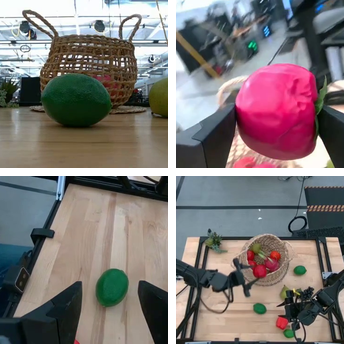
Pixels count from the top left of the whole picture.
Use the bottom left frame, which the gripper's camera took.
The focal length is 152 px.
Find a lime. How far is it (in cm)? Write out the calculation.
Position in the image: (112, 287)
Endpoints: (112, 268), (112, 305)
Span in the image = 305 - 268 = 37 px
True span ≈ 7.7 cm
Distance = focal length × true span / span in the image = 152 × 7.7 / 37 = 31.6 cm
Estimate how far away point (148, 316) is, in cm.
9.0
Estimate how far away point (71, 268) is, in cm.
37.0
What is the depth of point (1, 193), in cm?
169.7
